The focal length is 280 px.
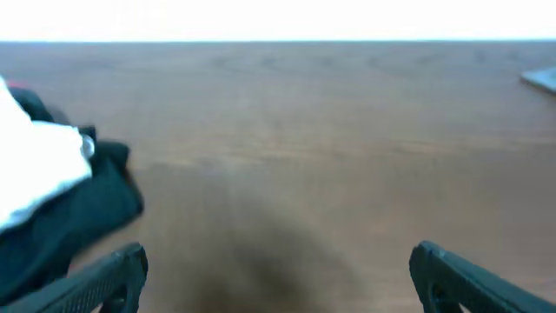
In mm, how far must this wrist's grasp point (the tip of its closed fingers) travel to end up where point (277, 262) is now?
172

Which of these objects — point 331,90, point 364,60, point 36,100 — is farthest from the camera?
point 364,60

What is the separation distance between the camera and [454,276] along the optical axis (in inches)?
2.89

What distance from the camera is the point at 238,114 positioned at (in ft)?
1.334

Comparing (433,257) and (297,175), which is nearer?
(433,257)

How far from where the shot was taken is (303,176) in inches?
12.99

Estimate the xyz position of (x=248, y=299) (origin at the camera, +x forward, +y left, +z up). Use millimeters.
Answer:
(233, 26, -118)

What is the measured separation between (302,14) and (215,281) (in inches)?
20.11

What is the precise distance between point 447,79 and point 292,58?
0.284m

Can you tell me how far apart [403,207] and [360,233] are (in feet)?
0.203

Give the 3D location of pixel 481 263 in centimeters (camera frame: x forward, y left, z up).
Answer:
(26.2, -19.0, -10.0)

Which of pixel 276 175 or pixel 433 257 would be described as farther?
pixel 276 175

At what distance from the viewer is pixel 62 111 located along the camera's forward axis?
0.394 m

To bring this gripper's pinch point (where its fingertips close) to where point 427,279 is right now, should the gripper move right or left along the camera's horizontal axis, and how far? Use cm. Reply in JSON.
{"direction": "right", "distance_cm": 4.7}

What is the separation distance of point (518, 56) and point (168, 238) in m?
0.748

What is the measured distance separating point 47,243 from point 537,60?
0.837 m

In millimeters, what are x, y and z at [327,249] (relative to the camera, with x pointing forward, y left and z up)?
(267, -45, -87)

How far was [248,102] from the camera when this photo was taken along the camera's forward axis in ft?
1.406

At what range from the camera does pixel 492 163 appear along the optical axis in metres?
0.359

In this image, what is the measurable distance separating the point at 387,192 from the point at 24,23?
2.290 ft

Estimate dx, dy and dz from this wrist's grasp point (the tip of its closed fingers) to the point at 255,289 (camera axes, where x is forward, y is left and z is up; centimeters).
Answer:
(14.4, 1.9, -7.8)

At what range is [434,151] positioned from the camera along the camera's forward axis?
369 mm

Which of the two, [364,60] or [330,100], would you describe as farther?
[364,60]

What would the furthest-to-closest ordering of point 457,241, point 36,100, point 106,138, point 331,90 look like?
1. point 331,90
2. point 106,138
3. point 36,100
4. point 457,241

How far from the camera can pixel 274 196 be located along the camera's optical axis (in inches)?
12.09

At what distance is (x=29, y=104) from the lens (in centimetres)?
29.9

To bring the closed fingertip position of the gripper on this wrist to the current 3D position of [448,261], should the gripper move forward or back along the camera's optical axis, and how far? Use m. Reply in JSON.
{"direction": "back", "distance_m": 0.018}
